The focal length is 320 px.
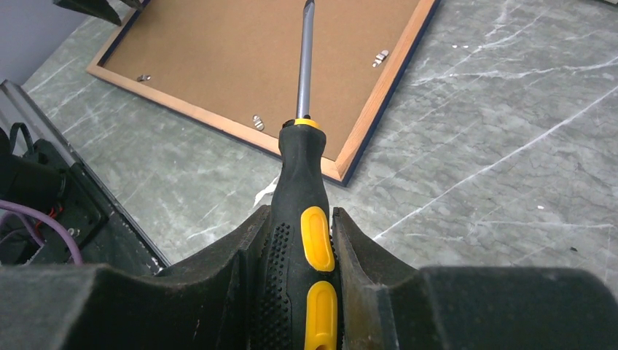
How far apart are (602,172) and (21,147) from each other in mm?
699

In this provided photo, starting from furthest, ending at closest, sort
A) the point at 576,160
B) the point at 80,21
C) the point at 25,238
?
the point at 80,21, the point at 25,238, the point at 576,160

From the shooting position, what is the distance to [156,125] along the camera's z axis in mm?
409

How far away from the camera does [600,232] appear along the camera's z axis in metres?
0.24

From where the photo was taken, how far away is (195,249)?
12.99 inches

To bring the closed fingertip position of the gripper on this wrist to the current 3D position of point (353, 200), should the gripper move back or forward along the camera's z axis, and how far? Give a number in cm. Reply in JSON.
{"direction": "forward", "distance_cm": 15.1}

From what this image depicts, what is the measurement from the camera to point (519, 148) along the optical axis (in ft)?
0.90

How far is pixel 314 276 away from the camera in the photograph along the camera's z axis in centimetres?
9.8

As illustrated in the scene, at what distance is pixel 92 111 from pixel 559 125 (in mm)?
570

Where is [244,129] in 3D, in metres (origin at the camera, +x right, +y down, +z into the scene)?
(-0.077, -0.048, 0.345)

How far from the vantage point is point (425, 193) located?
0.28 meters

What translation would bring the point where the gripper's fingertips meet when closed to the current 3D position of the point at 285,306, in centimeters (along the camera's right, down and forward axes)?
(-0.3, 2.1, -5.6)

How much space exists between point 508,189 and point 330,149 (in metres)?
0.16

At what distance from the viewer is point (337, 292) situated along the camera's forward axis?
100 mm

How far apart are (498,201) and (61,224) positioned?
478 millimetres

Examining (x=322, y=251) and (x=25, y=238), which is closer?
(x=322, y=251)

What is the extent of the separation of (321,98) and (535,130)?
20.2cm

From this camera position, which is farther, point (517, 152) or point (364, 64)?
point (364, 64)

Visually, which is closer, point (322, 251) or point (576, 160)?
point (322, 251)

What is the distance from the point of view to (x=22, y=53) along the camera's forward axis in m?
0.54

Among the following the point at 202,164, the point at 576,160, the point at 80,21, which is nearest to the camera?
the point at 576,160

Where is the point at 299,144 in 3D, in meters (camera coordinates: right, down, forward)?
(-0.006, -0.012, 0.126)

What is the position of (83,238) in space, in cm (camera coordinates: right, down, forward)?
(-26.9, 7.6, 36.4)

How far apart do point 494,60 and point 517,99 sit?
0.05 metres

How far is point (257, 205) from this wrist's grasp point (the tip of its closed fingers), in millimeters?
186

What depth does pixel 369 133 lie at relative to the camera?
0.31 metres

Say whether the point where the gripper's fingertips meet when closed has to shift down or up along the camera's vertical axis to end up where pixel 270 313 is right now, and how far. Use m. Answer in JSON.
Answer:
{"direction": "down", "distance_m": 0.023}
